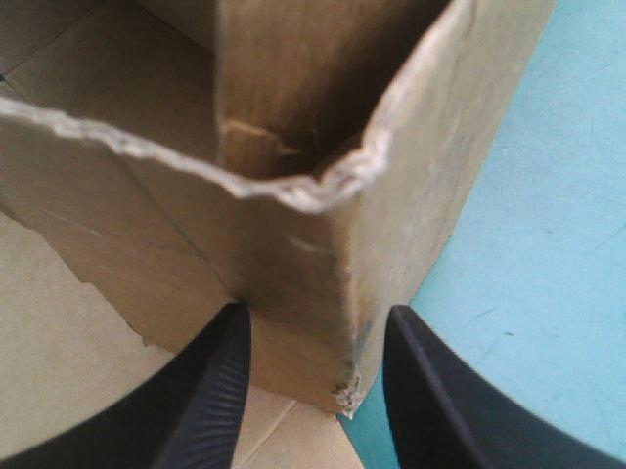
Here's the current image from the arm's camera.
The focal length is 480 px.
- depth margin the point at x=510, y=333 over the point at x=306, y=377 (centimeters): 5.5
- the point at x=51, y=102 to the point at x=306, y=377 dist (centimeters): 22.2
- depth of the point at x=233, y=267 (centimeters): 10.1
